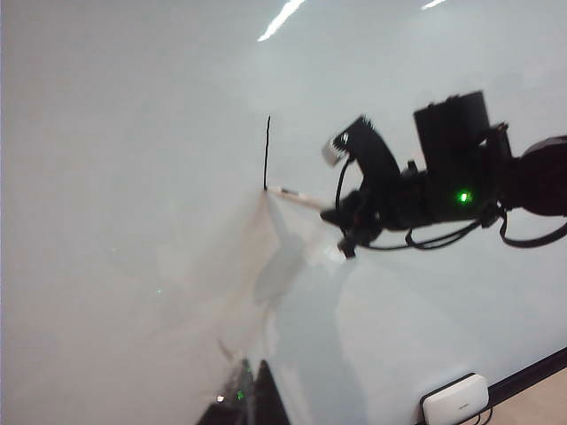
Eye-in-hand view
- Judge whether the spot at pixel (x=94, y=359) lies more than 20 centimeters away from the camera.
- Yes
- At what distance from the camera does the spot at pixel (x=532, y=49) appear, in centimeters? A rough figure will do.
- About 69 centimeters
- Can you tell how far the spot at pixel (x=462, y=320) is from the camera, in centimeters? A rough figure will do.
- About 71 centimeters
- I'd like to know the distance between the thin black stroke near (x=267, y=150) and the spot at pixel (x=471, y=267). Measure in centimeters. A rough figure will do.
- About 42 centimeters
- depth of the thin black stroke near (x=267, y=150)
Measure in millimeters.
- About 565 millimeters
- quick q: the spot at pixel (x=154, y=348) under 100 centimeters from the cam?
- Yes
